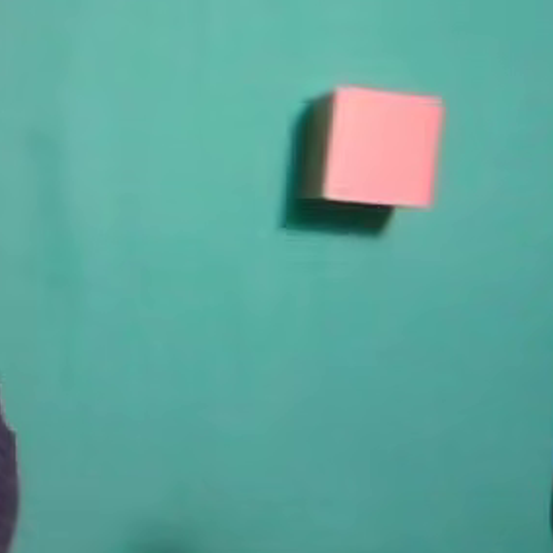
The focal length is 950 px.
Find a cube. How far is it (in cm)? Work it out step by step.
Position in the image: (374, 139)
Edges: (308, 139), (436, 155)
Span in pixels = √((436 − 308)² + (155 − 139)²) = 129 px
Physical span ≈ 3.8 cm
Depth = focal length × physical span / span in pixels = 950 × 3.8 / 129 = 28.0 cm
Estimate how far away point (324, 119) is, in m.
0.275
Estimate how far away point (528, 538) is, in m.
0.298
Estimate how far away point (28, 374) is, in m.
0.268
